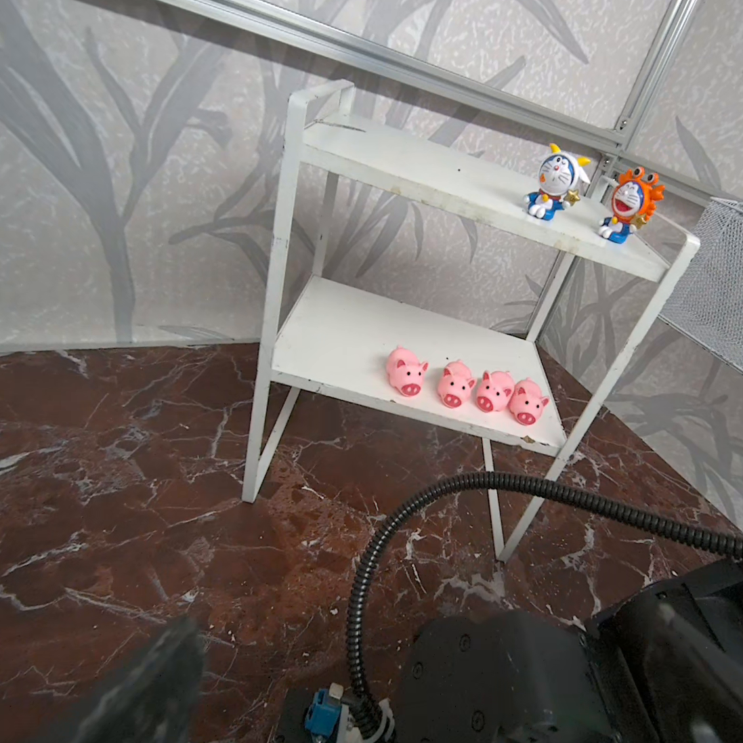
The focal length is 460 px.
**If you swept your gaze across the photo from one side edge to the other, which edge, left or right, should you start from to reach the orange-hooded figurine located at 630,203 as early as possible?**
right

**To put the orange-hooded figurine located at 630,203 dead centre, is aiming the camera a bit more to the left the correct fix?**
no

